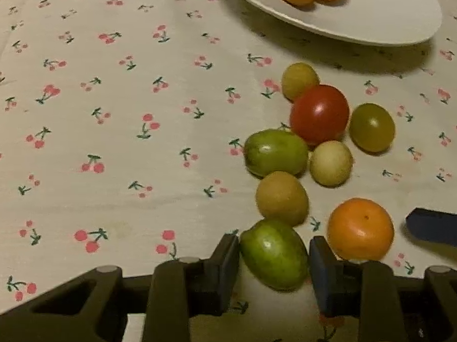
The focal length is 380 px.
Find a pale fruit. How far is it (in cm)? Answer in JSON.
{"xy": [331, 162], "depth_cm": 21.3}
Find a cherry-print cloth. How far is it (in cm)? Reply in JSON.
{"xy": [26, 98], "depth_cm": 20.9}
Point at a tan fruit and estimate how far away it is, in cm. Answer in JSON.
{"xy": [282, 197], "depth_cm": 18.8}
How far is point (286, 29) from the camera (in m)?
0.299
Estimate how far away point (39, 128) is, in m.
0.200
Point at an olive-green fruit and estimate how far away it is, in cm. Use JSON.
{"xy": [372, 127], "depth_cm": 23.4}
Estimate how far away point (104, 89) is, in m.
0.227
